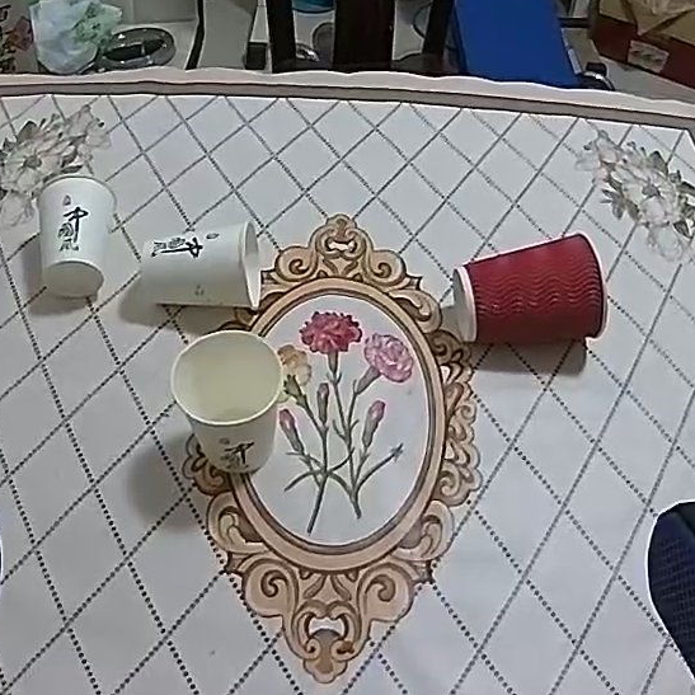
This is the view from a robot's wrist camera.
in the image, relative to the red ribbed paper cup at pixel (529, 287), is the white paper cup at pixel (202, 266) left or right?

left

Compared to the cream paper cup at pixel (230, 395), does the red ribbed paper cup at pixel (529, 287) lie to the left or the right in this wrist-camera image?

right

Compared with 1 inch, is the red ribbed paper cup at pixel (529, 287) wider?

yes

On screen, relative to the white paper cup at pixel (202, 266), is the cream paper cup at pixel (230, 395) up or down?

down

